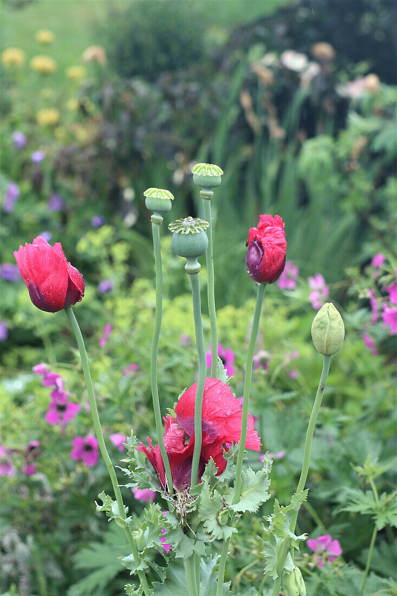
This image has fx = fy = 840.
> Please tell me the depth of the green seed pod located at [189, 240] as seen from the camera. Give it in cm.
52.4
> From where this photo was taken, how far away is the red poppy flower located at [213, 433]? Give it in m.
0.610
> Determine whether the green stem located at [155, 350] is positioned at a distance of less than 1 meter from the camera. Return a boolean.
True
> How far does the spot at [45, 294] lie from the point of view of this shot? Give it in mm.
565
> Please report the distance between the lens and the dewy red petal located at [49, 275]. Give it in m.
0.564
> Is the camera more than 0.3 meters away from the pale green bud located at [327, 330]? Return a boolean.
True
